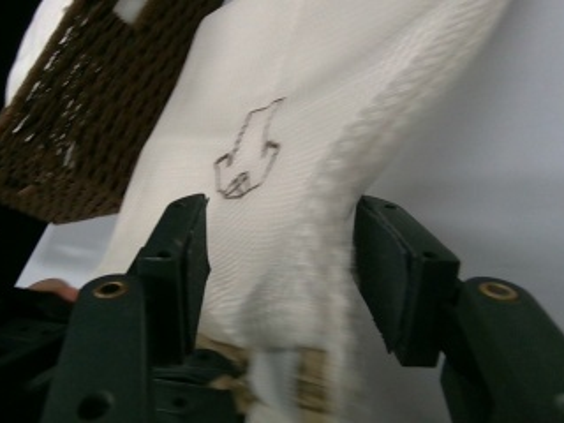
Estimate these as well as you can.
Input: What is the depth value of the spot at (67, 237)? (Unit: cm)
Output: 42.9 centimetres
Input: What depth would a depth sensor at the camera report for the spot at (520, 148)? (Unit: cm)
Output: 13.7 centimetres
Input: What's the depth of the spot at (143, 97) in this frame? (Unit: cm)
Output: 33.9 centimetres
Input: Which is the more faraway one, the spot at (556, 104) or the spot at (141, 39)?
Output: the spot at (141, 39)
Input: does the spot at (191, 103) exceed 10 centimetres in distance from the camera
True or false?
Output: true
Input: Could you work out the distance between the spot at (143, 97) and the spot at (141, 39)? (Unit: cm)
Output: 5.4 centimetres
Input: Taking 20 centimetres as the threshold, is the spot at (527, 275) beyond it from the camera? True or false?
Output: false
